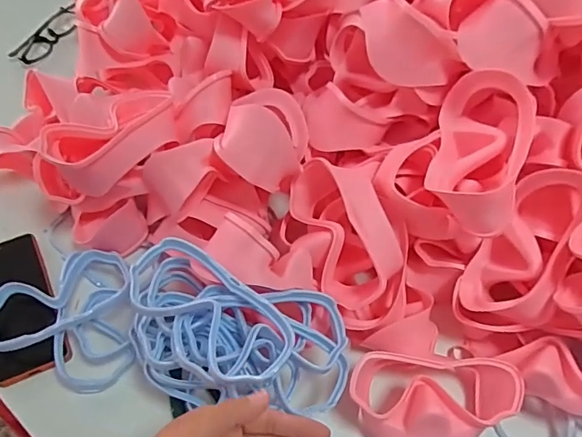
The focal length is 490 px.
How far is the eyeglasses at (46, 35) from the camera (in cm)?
72.3
